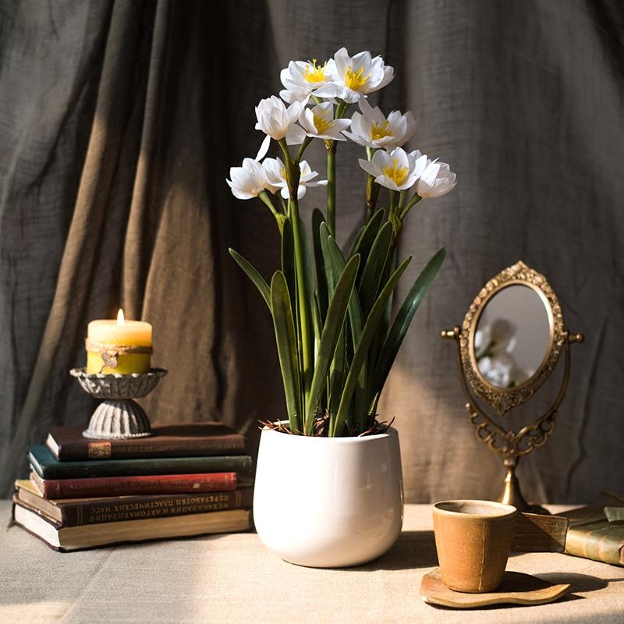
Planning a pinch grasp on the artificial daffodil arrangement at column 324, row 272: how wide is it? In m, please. 0.19
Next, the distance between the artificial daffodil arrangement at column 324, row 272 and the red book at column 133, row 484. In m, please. 0.28
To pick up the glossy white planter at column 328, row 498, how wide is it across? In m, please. 0.13
